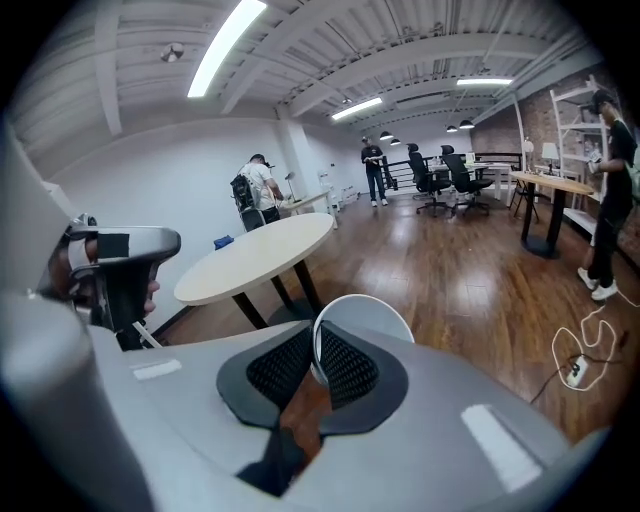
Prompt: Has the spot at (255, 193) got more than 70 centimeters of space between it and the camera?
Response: yep

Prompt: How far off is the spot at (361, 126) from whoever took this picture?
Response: 463 centimeters

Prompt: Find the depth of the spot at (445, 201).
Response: 246 centimeters

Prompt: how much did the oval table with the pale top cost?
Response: the photo can't show what the table cost.

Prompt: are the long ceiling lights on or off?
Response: they're on

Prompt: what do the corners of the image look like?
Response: dark, from the fisheye lens

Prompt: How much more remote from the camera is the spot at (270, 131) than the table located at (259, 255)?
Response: 185 centimeters

